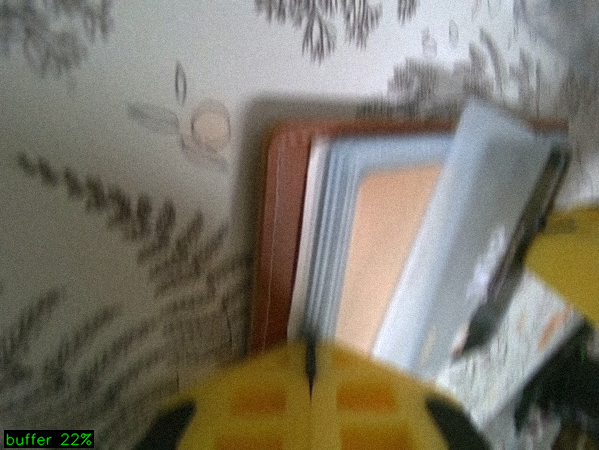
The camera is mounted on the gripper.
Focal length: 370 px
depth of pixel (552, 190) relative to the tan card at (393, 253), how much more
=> approx. 4.2 centimeters
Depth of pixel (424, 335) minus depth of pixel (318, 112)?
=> approx. 4.7 centimeters
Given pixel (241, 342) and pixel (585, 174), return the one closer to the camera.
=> pixel (241, 342)
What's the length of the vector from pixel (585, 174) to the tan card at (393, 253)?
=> approx. 19.8 centimeters
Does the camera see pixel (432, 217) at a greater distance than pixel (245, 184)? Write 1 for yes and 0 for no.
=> 1
